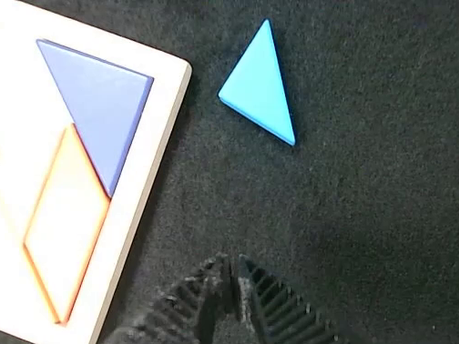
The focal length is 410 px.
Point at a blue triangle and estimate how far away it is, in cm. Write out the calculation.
Position in the image: (259, 86)
Edges: (219, 96), (283, 82)
Apparent size = sqrt((283 - 219)^2 + (96 - 82)^2) = 66 px
Real size: about 2.5 cm
Distance from the camera = focal length * real size / apparent size = 410 * 2.5 / 66 = 15.5 cm
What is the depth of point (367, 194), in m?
0.162
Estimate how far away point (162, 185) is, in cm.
16.4
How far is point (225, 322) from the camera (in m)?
0.164
